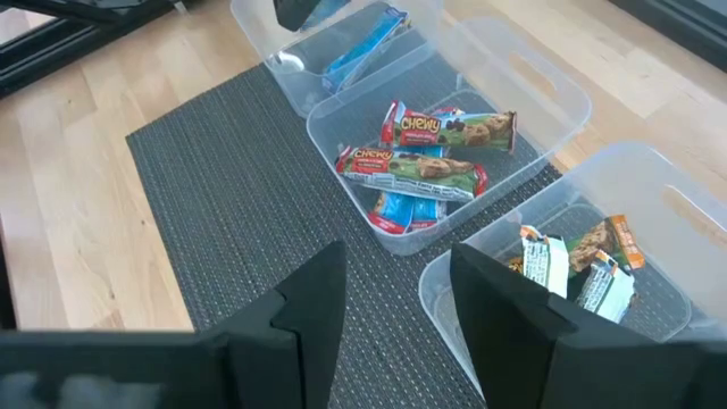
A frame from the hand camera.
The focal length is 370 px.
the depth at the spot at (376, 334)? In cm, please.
30.3
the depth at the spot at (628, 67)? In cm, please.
37.9
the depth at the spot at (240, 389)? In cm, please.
4.2
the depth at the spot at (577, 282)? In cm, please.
27.8
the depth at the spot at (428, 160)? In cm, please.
30.9
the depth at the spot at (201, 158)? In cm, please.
40.4
